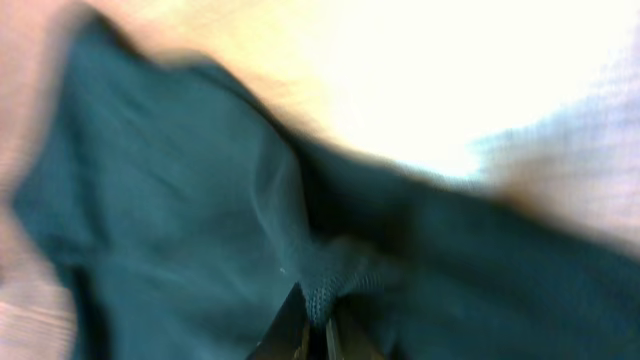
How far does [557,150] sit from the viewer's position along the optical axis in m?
0.121

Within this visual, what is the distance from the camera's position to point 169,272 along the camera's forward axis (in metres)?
0.223

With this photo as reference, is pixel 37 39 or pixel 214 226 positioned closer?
pixel 214 226

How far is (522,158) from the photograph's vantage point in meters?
0.126

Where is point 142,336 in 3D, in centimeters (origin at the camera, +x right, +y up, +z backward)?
(-13.3, -12.1, -24.5)

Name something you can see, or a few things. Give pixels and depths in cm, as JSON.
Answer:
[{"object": "black fabric", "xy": [322, 285], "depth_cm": 8.6}]

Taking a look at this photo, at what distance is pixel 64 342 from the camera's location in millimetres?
301

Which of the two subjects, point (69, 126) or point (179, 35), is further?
point (69, 126)

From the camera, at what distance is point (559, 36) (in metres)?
0.117

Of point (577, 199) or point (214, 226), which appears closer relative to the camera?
point (577, 199)

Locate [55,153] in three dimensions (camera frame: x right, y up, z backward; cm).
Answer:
(-22.3, 2.1, -27.3)

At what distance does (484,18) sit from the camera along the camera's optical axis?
128mm

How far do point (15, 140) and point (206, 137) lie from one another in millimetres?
253

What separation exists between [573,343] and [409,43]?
13.7cm

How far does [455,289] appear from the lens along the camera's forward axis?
0.141 meters

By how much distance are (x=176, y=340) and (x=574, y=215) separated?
245 mm

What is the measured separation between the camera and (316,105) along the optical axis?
164 millimetres

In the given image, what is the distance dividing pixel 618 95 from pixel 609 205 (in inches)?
1.52
